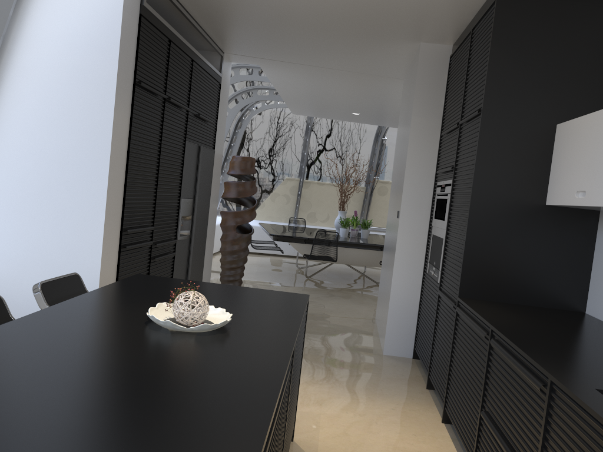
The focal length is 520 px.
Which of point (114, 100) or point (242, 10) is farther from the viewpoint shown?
point (242, 10)

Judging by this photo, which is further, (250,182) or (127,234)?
(250,182)

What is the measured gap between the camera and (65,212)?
3.52m

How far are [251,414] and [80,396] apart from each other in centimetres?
43

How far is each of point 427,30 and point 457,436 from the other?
3.18 metres

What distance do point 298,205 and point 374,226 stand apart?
6.28ft

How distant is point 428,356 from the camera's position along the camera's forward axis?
164 inches

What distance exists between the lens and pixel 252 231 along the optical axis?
701 cm

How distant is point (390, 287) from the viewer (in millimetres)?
4977

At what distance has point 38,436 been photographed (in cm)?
109

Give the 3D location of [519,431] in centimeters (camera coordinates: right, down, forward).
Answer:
(92, 86, 219)

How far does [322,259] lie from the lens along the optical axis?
7911 millimetres

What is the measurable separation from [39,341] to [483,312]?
7.53ft

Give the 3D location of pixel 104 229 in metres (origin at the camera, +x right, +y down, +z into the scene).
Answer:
(-1.32, 0.02, 3.51)

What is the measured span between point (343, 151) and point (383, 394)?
26.7ft

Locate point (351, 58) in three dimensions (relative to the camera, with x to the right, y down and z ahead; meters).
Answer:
(0.53, -1.78, 5.54)

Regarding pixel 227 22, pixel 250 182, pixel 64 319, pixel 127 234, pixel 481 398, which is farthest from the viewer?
pixel 250 182

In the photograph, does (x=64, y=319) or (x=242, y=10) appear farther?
(x=242, y=10)

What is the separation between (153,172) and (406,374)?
8.82ft

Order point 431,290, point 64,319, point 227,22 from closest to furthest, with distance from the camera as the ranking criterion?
point 64,319 < point 431,290 < point 227,22

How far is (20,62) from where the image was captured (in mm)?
3500

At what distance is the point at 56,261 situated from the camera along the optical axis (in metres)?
3.55

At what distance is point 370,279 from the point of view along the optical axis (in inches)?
360
